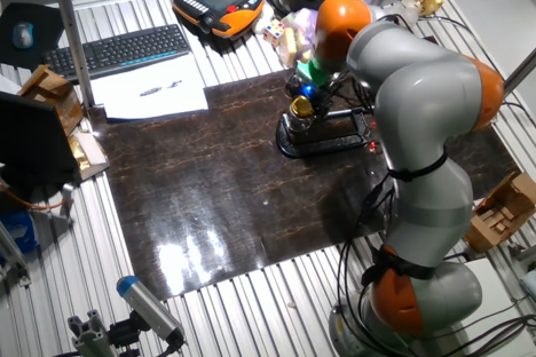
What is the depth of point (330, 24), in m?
1.155
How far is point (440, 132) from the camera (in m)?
0.857
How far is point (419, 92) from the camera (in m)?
0.836
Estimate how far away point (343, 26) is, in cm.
114.2
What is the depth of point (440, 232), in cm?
91.6
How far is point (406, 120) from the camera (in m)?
0.848
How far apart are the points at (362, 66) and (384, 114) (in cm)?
18.7
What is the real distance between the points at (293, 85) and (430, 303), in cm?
77.5
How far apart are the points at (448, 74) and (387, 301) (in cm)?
41.8
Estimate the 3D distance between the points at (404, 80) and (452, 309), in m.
0.437
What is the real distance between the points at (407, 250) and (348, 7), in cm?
54.9
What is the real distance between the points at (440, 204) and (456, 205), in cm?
2.9
